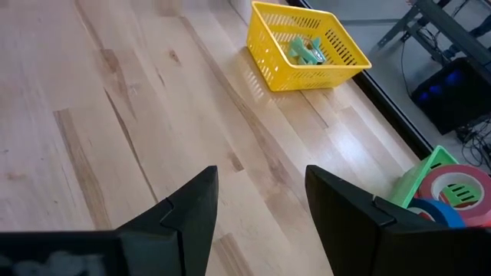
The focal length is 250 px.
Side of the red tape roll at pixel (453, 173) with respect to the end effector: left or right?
right
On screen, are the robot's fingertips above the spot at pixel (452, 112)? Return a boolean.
false
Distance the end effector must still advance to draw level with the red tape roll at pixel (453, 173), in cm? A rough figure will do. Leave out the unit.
14
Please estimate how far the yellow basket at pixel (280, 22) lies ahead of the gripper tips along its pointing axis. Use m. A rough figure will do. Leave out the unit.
0.29
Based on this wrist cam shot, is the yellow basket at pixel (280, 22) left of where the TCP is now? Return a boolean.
false
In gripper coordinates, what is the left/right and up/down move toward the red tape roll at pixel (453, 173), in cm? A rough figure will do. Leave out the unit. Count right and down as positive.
(22, 8)
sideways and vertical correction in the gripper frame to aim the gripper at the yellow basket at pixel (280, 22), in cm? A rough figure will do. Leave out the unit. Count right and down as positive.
(4, -8)
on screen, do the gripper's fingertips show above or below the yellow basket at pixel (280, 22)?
below
